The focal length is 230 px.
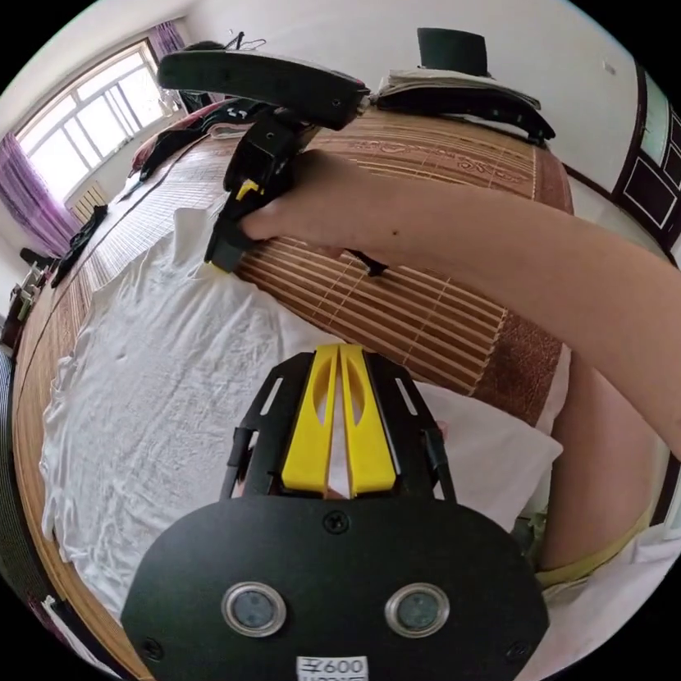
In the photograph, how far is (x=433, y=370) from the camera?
0.191 metres

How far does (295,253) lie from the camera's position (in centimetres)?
28.3

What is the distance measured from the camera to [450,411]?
167 millimetres

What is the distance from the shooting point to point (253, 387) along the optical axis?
216mm

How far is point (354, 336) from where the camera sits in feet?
0.722
